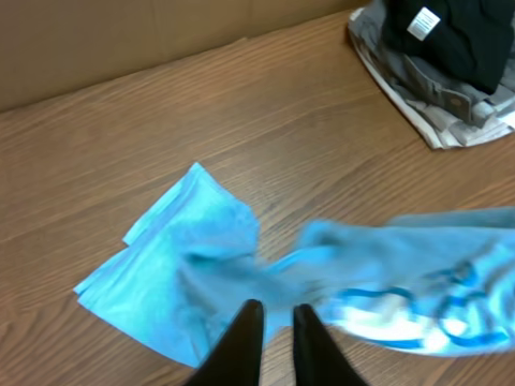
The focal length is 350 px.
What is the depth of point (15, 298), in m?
0.381
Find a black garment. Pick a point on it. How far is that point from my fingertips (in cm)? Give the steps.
Where the fingertips would meet: at (276, 317), depth ≈ 9.5 cm
Black garment: at (466, 44), depth ≈ 46.5 cm
Forward = object depth - fingertip depth = 46.5 - 9.5 = 37.0 cm
Right of the fingertips ≈ 25.1 cm
Down from the fingertips ≈ -23.5 cm
Straight-line distance = √(forward² + right² + down²) = √(37.0² + 25.1² + (-23.5)²) = 50.5 cm
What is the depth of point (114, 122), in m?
0.464
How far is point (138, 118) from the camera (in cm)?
47.2
